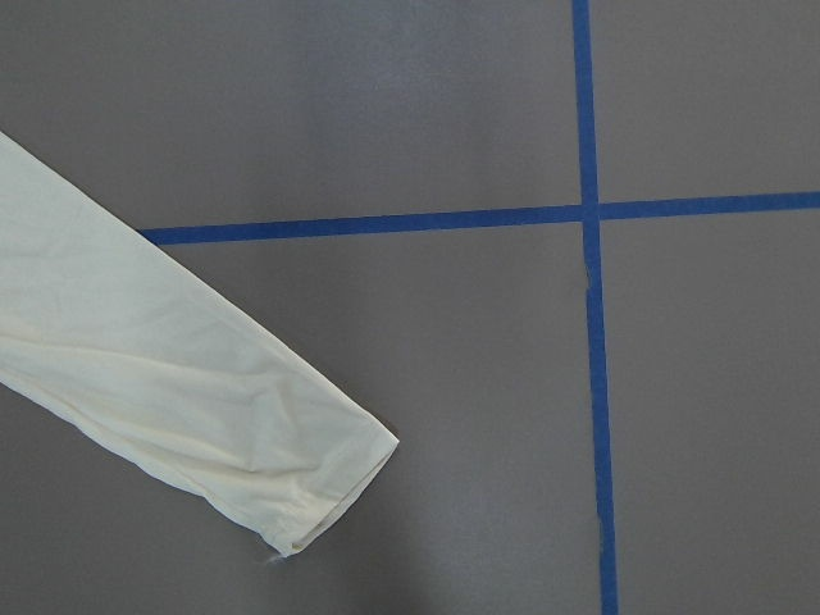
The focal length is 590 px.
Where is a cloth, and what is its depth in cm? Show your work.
Location: (118, 340)
Endpoints: (90, 436), (203, 283)
Span in the image = √((203 - 90)² + (436 - 283)²) = 190 px
True span ≈ 11.2 cm
Distance = focal length · true span / span in the image = 590 · 11.2 / 190 = 34.8 cm
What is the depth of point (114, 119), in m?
0.355
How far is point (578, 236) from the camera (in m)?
0.354
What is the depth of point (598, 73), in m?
0.353
